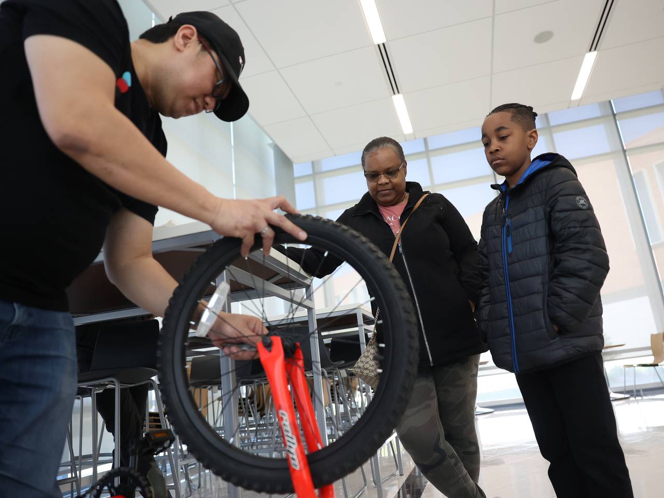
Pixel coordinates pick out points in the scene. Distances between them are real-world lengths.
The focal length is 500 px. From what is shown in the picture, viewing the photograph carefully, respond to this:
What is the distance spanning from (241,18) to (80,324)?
3137 millimetres

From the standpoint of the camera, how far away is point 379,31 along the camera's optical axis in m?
4.69

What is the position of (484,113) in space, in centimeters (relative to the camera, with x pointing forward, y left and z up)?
(647, -201, 179)

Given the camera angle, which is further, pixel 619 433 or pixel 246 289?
pixel 619 433

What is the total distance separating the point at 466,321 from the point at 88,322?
165 cm

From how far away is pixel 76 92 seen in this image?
2.04 ft

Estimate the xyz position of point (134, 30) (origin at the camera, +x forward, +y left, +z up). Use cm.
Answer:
(433, 171, 189)

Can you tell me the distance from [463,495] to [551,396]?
0.41 meters

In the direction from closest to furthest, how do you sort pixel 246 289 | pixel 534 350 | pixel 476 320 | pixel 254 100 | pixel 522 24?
pixel 534 350 → pixel 476 320 → pixel 246 289 → pixel 522 24 → pixel 254 100

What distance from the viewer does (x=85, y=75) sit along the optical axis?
2.08ft

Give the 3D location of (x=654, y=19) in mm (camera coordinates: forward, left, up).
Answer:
(4899, -3248, 2303)

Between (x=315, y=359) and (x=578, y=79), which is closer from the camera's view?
(x=315, y=359)

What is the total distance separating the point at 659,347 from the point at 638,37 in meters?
3.61

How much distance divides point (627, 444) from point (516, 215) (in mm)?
2565

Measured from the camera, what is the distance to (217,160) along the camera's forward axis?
235 inches

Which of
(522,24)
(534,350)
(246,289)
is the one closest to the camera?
(534,350)

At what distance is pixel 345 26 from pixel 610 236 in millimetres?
5223

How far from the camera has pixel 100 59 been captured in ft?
2.16

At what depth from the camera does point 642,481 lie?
2251mm

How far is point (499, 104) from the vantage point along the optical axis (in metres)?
6.23

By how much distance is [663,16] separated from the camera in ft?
15.9

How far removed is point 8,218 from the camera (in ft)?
2.14

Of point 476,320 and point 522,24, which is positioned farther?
point 522,24
